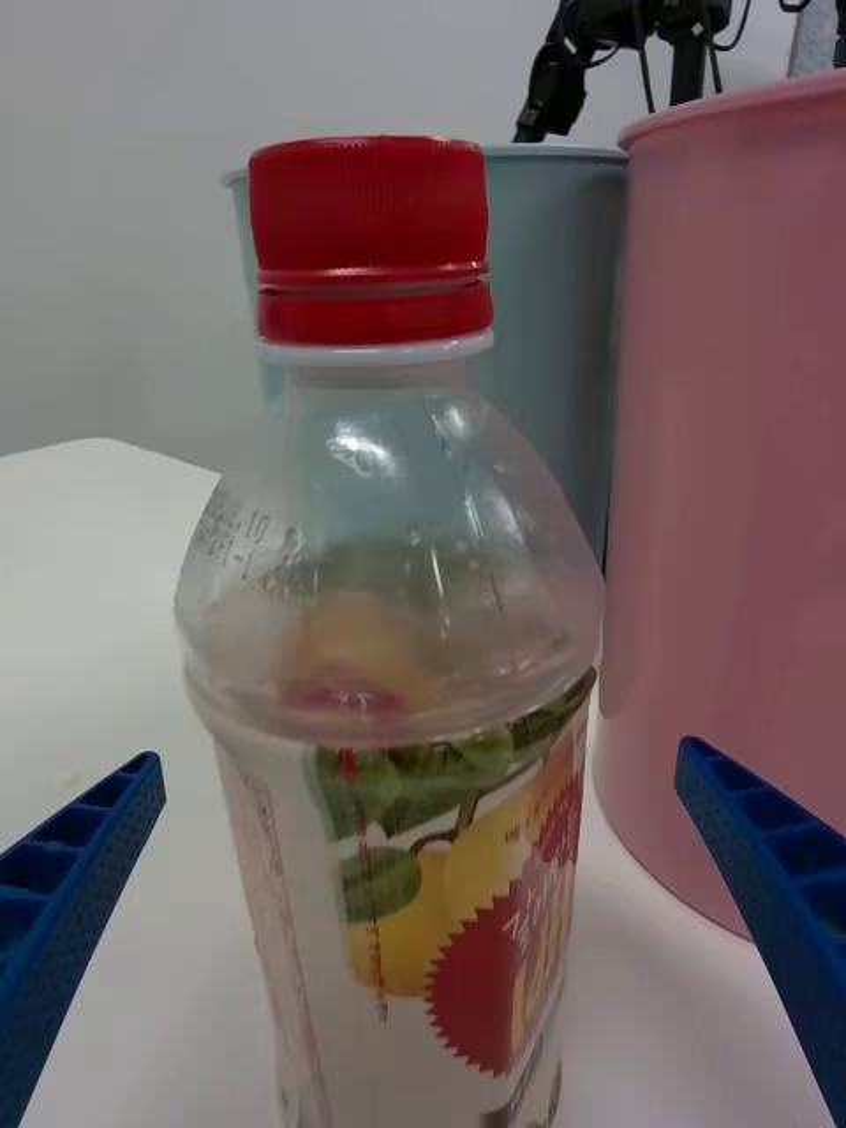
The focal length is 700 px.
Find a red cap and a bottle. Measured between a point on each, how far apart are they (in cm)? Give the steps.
Red cap: pixel (333, 240), depth ≈ 7.9 cm
Bottle: pixel (392, 647), depth ≈ 8.5 cm
Gap in the image plane ≈ 4.8 cm
Depth gap = 8.5 - 7.9 = 0.6 cm
Total distance = √(gap in the image plane² + depth gap²) = √(4.8² + 0.6²) = 4.8 cm
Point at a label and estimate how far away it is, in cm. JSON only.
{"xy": [409, 938], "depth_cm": 10.3}
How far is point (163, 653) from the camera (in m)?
0.373
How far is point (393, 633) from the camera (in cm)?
8.5
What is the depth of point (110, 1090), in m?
0.178
